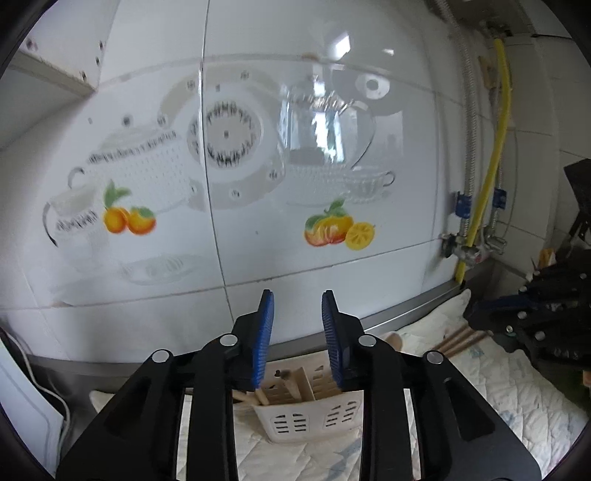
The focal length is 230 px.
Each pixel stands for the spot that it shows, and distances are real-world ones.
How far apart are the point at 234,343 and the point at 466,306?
57.4 centimetres

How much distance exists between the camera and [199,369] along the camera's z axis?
0.06 m

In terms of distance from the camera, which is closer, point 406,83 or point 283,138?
point 283,138

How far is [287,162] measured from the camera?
22.8 cm

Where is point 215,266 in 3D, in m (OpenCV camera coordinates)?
(-0.090, 0.030, 0.238)

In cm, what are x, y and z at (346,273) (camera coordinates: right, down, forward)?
(6.5, 4.6, 30.0)

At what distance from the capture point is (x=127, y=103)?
0.489ft

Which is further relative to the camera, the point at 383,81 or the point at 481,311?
the point at 383,81

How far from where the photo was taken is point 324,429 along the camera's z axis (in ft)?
0.73

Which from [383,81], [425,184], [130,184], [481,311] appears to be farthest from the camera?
[425,184]

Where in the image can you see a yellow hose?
(496, 154)

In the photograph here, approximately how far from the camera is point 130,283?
0.682ft

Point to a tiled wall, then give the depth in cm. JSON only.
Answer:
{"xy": [259, 185], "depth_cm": 22.6}

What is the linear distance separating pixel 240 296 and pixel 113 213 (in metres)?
0.18

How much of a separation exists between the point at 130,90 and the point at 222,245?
20.1 cm

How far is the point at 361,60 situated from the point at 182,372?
33.1 cm

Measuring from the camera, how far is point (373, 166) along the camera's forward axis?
263 millimetres

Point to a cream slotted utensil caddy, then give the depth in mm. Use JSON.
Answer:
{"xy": [307, 422], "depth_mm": 203}

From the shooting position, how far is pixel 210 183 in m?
0.21

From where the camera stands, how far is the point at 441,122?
27.8cm
